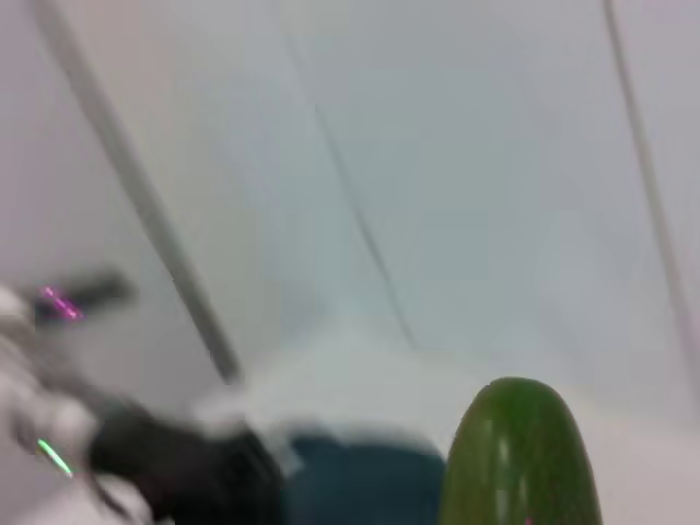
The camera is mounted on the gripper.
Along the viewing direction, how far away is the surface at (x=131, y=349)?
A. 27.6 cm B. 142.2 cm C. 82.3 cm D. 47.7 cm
B
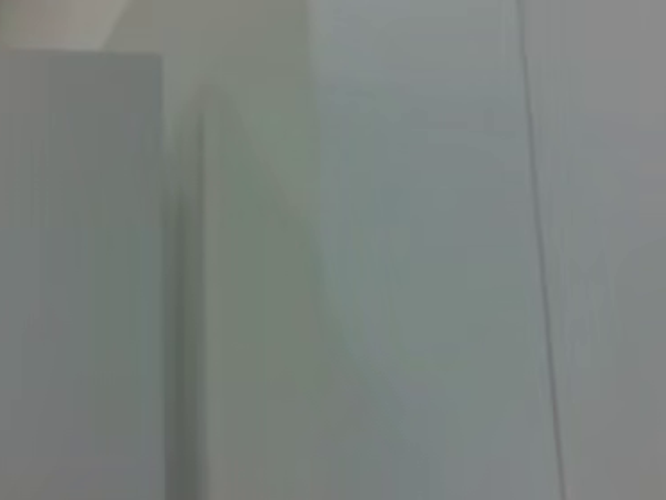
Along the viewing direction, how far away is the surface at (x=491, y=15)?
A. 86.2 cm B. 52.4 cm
A
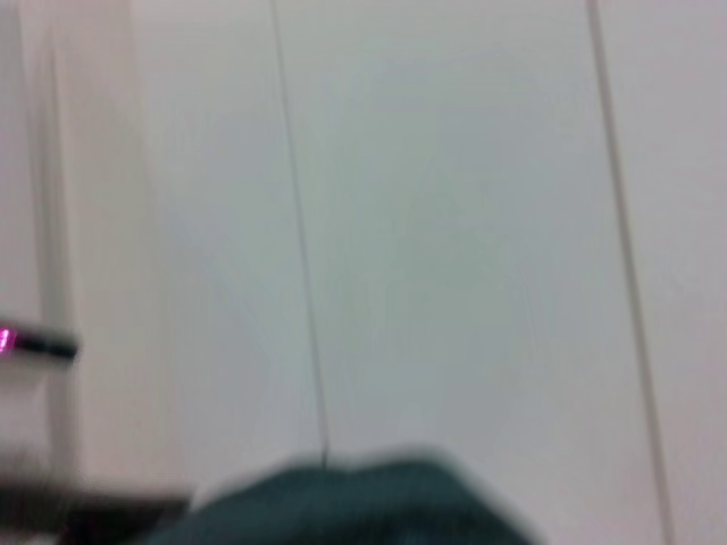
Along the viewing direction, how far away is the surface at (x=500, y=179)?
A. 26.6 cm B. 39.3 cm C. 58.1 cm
C
